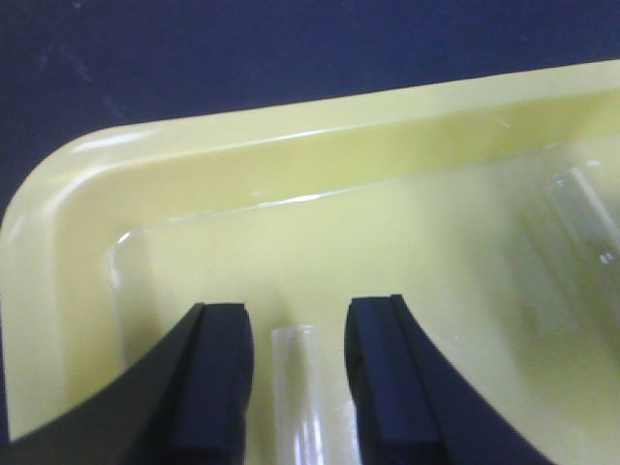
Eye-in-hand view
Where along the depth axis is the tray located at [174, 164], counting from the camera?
about 15.5 centimeters

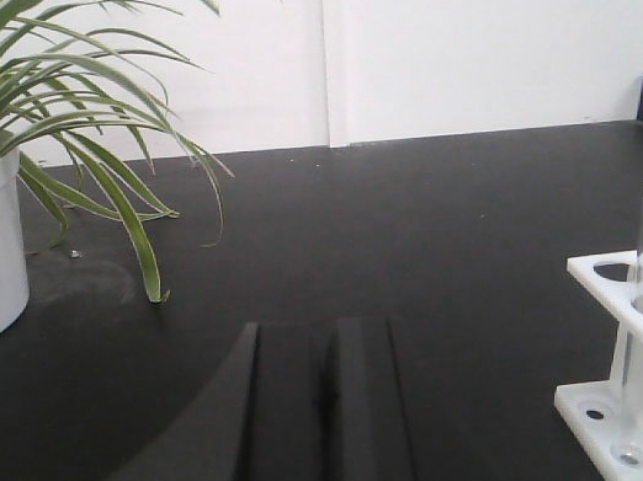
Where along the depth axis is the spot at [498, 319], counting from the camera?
about 44.0 centimeters

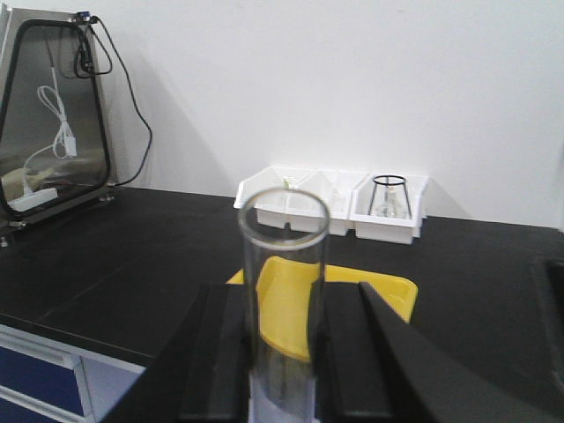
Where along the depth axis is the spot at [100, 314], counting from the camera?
about 79.4 centimeters

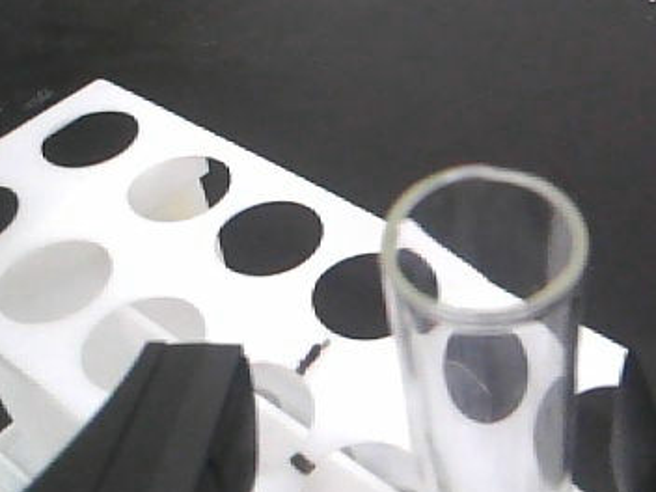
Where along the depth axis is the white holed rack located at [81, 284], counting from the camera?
about 21.0 centimeters

